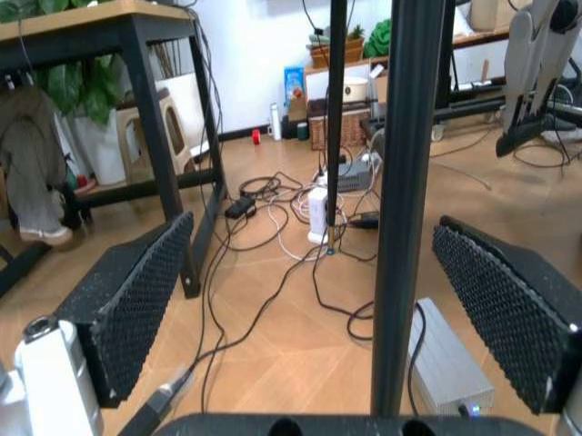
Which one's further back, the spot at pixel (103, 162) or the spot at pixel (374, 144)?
the spot at pixel (103, 162)
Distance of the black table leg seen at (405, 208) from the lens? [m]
0.31 meters
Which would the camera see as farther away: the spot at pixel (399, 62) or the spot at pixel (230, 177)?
the spot at pixel (230, 177)
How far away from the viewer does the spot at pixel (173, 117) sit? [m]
1.92 meters
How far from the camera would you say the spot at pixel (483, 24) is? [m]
2.20 meters
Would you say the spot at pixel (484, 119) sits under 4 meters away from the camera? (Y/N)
Y
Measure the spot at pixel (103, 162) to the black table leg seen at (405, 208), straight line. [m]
2.36 meters
